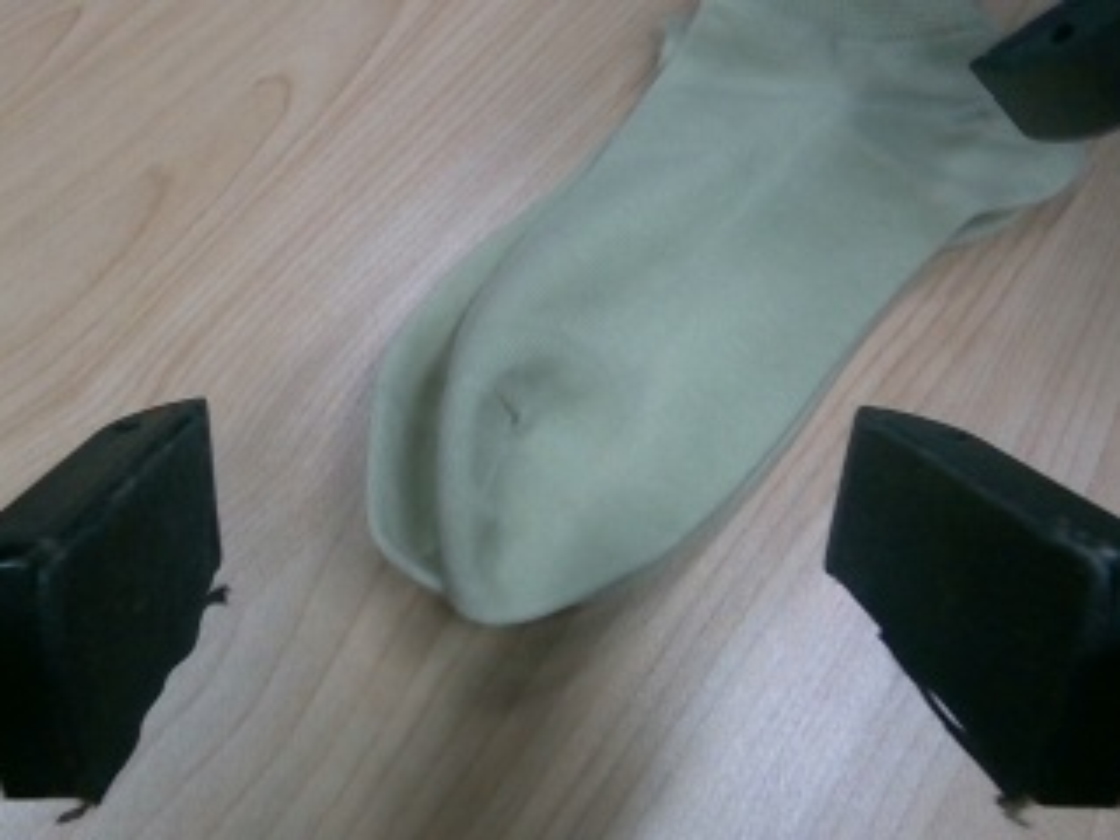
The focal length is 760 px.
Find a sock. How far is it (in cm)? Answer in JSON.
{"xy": [617, 358], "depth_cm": 16.8}
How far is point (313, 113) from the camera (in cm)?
19.9
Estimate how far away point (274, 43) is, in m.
0.209
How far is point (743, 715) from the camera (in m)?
0.140
